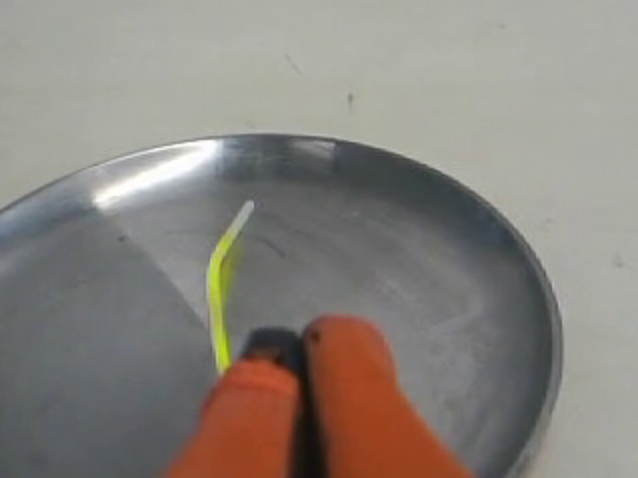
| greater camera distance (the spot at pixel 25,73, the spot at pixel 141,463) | the spot at pixel 25,73 |
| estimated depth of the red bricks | no red bricks in this image |
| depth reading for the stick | 41.5 centimetres |
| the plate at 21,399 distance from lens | 37.3 centimetres |
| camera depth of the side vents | side vents not visible |
